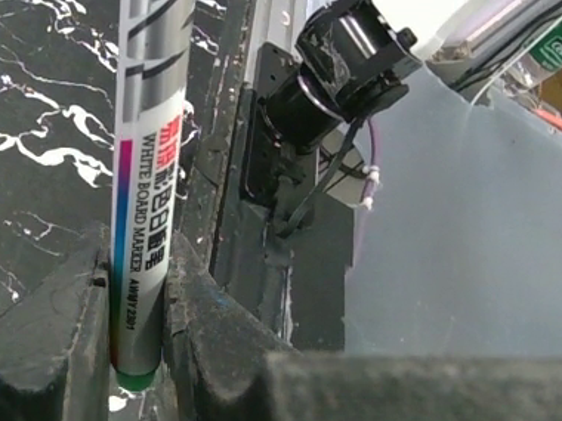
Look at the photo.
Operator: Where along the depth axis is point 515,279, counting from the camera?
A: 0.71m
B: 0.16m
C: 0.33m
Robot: A
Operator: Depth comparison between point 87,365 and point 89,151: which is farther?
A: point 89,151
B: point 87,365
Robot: A
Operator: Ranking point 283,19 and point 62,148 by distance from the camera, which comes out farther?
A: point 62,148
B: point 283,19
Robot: B
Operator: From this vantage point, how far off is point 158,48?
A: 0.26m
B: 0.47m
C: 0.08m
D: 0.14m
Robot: C
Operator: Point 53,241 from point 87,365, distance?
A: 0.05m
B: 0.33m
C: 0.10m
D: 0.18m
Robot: B
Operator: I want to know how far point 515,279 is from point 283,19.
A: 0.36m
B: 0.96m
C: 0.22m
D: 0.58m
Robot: A
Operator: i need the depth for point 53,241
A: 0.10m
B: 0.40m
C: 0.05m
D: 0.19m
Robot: B
